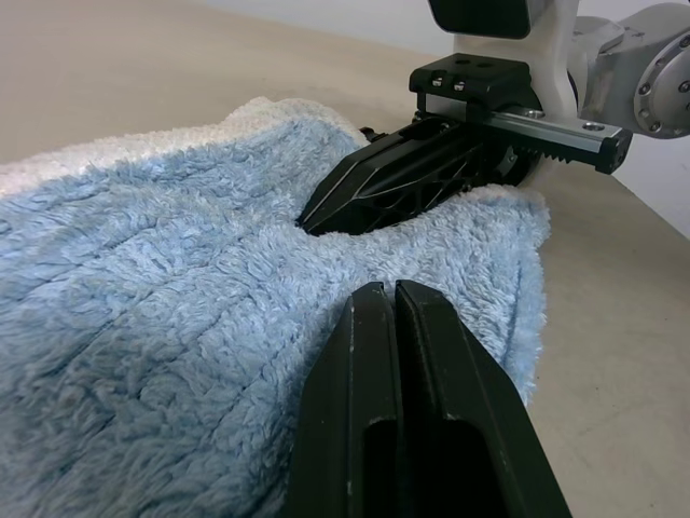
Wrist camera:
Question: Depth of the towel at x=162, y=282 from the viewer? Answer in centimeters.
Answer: approx. 8.8cm

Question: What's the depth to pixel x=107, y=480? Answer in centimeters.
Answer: approx. 6.5cm

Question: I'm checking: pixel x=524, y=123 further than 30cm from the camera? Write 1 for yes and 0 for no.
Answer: 0

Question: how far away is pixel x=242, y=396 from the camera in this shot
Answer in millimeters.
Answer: approx. 76mm

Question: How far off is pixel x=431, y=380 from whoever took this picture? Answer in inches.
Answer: approx. 2.5in

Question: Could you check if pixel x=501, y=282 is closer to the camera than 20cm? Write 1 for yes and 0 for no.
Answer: 1

